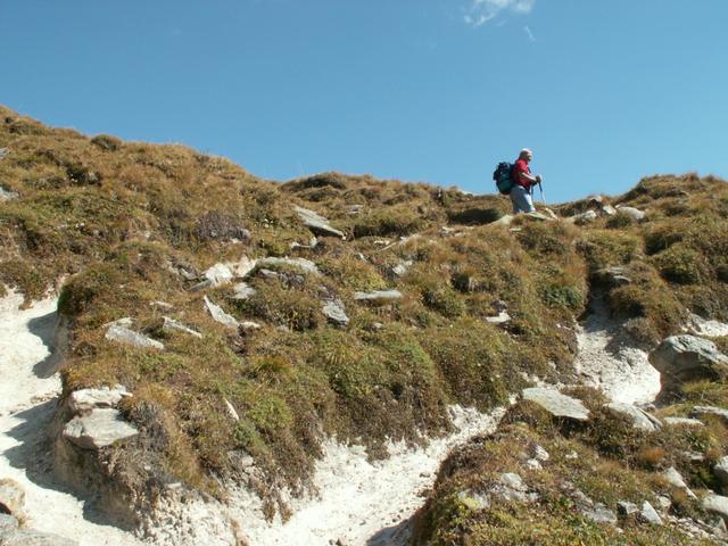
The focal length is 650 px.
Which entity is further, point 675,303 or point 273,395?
point 675,303

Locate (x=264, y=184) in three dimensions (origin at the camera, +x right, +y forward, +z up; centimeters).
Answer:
(-453, 2948, 401)

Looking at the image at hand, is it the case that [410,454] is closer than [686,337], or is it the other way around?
[410,454]

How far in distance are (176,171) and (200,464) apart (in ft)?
60.5

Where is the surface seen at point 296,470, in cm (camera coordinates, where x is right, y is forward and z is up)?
(-127, 1217, -371)

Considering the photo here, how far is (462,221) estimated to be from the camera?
3130 cm

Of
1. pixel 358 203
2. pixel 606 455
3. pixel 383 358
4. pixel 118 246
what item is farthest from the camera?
pixel 358 203

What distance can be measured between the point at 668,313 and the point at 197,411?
16.5 m

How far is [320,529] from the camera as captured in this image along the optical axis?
11312 mm

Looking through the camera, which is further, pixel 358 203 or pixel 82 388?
pixel 358 203

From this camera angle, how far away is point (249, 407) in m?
12.6

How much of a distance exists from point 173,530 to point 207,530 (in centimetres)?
53

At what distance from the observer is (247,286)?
18.1 m

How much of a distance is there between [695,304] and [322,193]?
20230 mm

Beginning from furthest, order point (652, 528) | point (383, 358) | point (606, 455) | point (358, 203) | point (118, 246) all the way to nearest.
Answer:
point (358, 203) > point (118, 246) > point (383, 358) > point (606, 455) > point (652, 528)

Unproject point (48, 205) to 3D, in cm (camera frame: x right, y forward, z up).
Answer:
(-1057, 2169, 227)

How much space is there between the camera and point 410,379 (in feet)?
51.7

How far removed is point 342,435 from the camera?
13.9m

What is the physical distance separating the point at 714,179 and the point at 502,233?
1601cm

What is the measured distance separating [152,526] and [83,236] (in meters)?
13.7

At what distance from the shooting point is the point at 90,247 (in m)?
20.5

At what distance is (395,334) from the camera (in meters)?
17.2

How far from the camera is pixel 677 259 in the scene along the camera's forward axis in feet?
80.0
